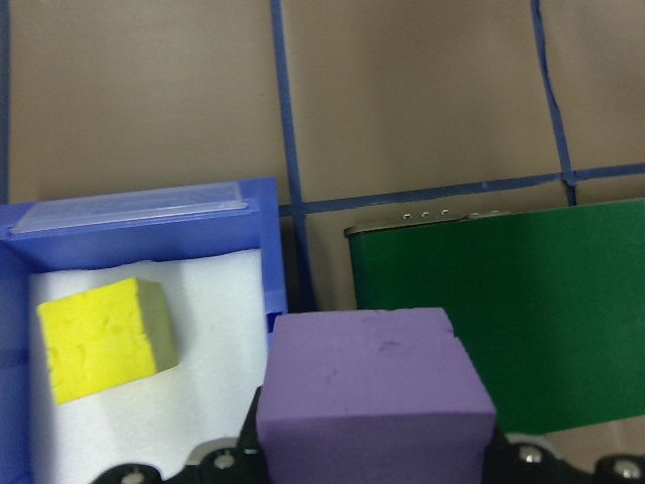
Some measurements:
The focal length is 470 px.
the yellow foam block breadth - 7.7cm
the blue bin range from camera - 33.2cm
